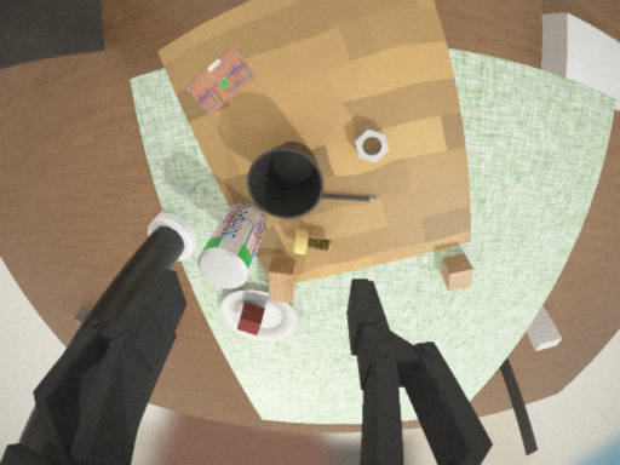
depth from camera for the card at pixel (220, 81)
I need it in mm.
~313mm
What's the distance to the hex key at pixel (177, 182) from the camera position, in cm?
~39.5cm
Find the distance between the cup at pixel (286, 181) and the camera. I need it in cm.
~38.4cm
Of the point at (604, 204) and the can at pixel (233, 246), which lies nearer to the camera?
the can at pixel (233, 246)
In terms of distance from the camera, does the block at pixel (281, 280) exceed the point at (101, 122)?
no
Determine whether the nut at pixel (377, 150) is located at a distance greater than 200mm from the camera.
yes
